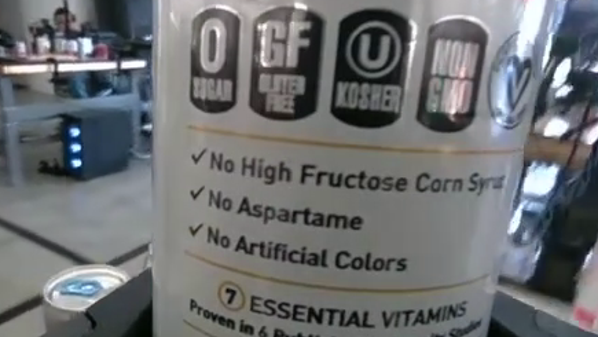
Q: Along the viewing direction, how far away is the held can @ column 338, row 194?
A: 55 millimetres
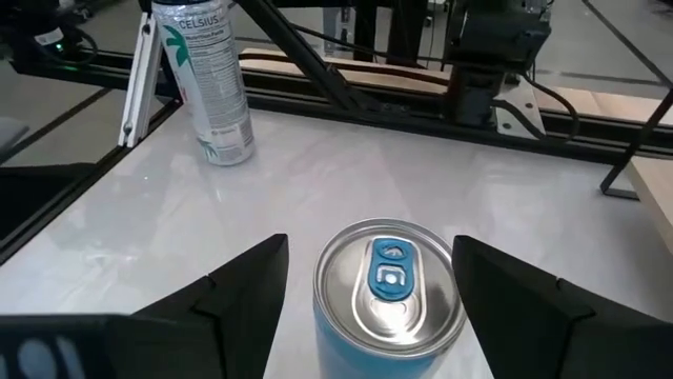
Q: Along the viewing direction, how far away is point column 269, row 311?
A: 87 millimetres
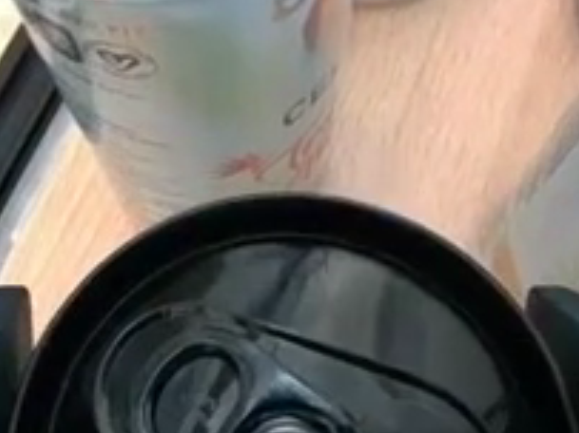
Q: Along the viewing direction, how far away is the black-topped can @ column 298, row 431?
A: 87 millimetres
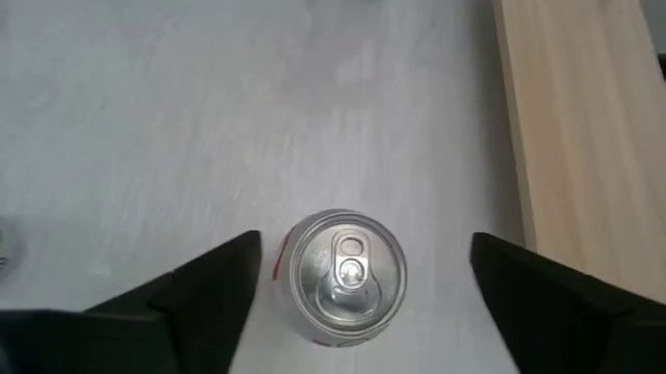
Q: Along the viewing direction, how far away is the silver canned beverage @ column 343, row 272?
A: 148 millimetres
